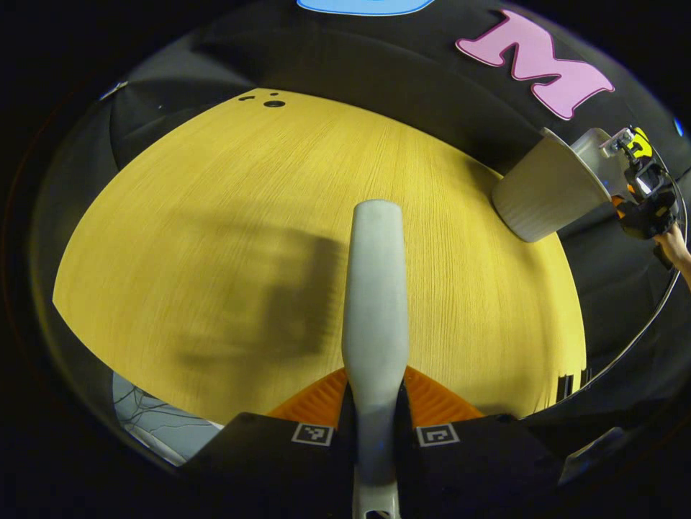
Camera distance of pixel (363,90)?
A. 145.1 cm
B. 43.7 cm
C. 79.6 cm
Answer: B
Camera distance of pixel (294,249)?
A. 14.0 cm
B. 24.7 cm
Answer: B
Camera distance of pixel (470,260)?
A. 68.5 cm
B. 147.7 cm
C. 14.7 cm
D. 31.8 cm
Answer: D
